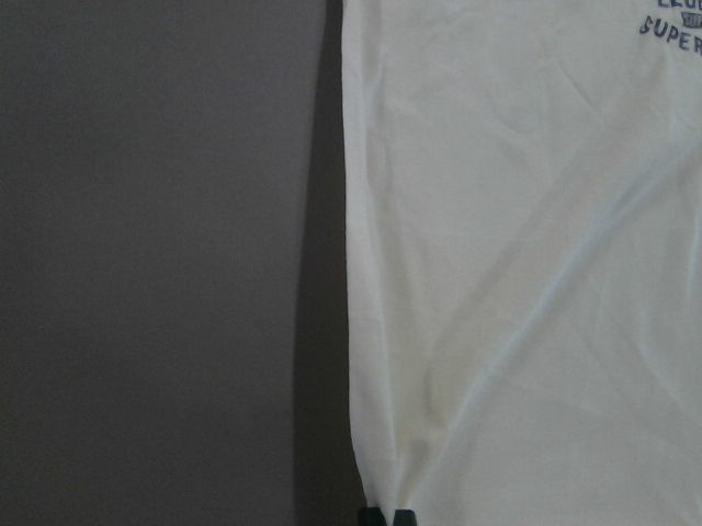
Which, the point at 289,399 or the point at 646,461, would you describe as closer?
the point at 289,399

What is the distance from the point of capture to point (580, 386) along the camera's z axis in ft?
0.653

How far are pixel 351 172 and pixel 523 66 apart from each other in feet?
0.294

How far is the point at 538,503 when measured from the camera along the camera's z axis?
0.188 m

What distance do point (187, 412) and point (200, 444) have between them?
11 mm

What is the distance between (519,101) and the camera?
21.2 centimetres

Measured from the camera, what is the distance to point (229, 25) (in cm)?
19.4

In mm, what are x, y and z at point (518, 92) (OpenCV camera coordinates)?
(69, -72, 212)

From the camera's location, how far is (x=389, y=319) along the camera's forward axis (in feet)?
0.614

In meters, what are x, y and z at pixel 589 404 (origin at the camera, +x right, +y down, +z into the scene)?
(0.093, 0.054, 0.199)

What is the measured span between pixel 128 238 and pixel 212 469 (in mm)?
84

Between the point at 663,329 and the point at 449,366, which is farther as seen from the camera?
the point at 663,329

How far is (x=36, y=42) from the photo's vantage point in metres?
0.180

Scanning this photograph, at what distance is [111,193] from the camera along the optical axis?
0.177 meters

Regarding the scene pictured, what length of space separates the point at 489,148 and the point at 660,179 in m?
0.078

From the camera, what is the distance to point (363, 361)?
0.172m

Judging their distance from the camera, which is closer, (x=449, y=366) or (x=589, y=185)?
(x=449, y=366)

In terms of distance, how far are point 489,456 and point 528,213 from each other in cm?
9.5

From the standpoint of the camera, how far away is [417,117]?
202 millimetres

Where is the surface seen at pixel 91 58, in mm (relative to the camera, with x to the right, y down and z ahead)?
(-93, -75, 183)

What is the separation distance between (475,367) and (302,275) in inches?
2.84
